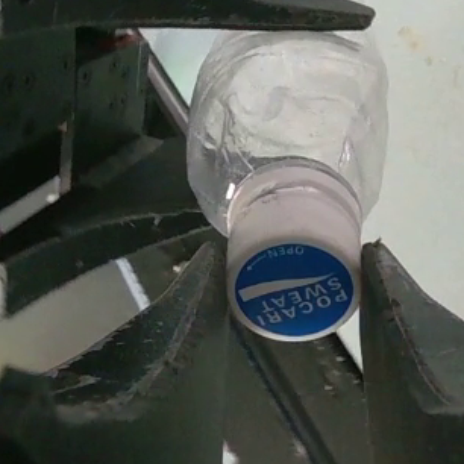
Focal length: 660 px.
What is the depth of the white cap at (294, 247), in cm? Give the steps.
True span ≈ 3.9 cm
Endpoints: (294, 163), (294, 340)
Span in the image = 340 - 163 = 177 px
Distance = focal length · true span / span in the image = 660 · 3.9 / 177 = 14.5 cm
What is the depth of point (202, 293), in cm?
10.9
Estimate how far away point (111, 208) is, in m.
0.203
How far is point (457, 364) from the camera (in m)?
0.078
